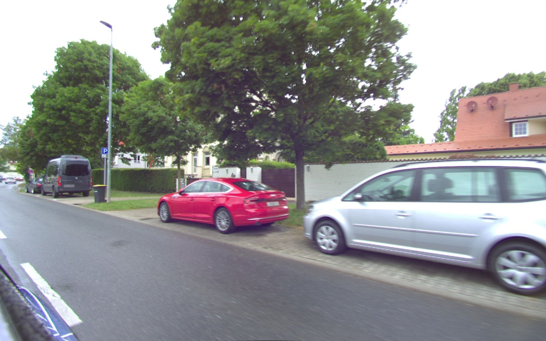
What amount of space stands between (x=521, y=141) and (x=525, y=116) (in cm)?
215

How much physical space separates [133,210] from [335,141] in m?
9.16

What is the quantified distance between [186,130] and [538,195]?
1377 centimetres

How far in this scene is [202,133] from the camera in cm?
1506

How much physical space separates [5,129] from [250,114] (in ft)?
209

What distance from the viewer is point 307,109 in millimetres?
7664

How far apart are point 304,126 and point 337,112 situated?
196cm

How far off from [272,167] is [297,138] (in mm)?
12890

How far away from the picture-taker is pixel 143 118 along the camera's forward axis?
14073 mm

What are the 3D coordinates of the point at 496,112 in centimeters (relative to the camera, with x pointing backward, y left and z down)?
(-2451, -1965, -475)

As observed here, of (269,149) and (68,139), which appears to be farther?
(68,139)

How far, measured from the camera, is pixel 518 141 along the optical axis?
21.3m

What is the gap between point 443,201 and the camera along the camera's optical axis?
155 inches

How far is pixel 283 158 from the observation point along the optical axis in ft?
33.6

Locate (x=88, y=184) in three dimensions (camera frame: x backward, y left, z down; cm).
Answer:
(-1923, 1225, 96)

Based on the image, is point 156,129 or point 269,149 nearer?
point 269,149

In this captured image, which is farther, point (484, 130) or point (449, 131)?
point (449, 131)

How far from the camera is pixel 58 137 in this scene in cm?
2102

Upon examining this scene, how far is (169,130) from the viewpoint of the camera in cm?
1427

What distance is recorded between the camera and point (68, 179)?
1843 centimetres

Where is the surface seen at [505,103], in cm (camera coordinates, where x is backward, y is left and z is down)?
(-2446, -2041, -550)

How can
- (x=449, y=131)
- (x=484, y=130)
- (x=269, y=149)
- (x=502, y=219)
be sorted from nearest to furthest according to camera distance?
(x=502, y=219) → (x=269, y=149) → (x=484, y=130) → (x=449, y=131)

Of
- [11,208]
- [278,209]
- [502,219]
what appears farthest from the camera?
[11,208]
